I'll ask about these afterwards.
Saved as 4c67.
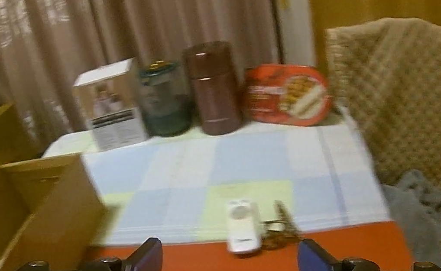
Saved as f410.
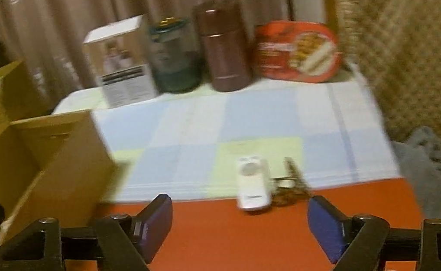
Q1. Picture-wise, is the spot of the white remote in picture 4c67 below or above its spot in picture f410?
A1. below

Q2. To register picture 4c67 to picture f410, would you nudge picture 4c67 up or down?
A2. up

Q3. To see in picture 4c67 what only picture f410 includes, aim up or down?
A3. down

